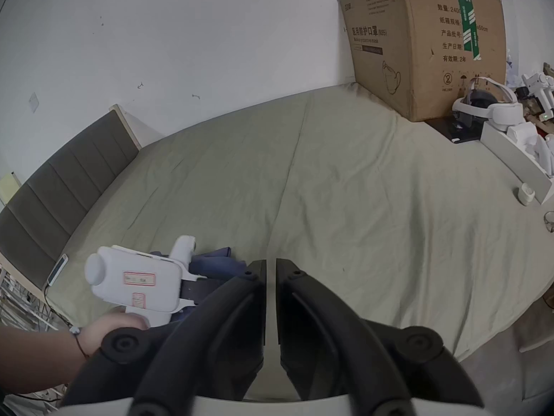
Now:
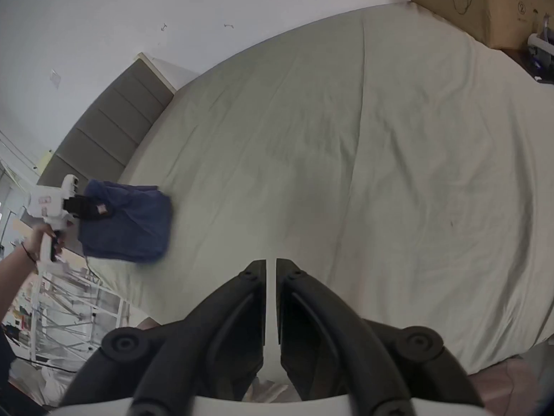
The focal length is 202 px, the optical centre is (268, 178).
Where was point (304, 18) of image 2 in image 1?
[261, 97]
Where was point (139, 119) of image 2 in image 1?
[105, 169]
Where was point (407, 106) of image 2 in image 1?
[321, 184]
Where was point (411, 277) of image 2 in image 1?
hidden
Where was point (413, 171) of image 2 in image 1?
[316, 234]
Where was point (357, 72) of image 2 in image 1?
[290, 154]
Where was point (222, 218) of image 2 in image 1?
hidden
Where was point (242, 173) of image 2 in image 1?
[191, 233]
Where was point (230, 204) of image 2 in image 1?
hidden
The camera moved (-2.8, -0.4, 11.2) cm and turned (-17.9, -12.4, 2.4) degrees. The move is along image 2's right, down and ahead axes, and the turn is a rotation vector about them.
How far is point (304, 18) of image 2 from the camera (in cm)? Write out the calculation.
In image 1: (261, 97)
Lens distortion: too large to triangulate
Depth ≈ 78.1 cm
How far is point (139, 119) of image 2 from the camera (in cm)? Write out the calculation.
In image 1: (105, 169)
Lens distortion: too large to triangulate
Depth ≈ 95.4 cm
